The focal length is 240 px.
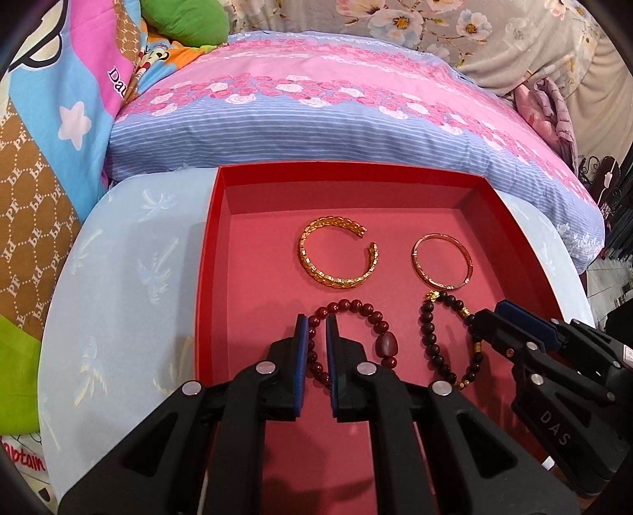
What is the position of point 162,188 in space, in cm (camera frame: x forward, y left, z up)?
(20.2, 15.5, 6.9)

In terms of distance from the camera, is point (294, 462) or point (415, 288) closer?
point (294, 462)

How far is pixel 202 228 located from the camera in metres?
0.180

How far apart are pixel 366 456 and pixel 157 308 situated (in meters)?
0.164

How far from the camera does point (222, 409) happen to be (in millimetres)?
60

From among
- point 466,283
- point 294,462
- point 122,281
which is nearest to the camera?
point 294,462

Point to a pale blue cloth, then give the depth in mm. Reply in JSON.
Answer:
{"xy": [131, 277], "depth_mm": 148}

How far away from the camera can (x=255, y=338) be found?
13.8 cm

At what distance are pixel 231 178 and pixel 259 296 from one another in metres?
0.083

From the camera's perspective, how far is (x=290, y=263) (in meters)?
0.169

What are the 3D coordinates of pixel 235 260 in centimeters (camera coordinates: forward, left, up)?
(16.5, 5.7, -0.2)

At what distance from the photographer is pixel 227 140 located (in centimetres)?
24.0

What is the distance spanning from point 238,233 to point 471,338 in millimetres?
195

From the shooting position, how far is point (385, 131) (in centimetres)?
24.9

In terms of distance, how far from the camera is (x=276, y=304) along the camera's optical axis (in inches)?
5.98

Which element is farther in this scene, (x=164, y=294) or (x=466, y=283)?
(x=466, y=283)

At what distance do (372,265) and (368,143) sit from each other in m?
0.166

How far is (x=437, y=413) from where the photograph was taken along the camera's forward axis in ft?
0.166
